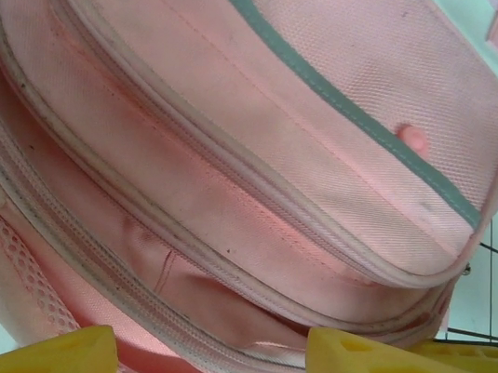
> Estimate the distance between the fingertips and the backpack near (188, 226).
About 4.5 centimetres
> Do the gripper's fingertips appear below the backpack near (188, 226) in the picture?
Yes
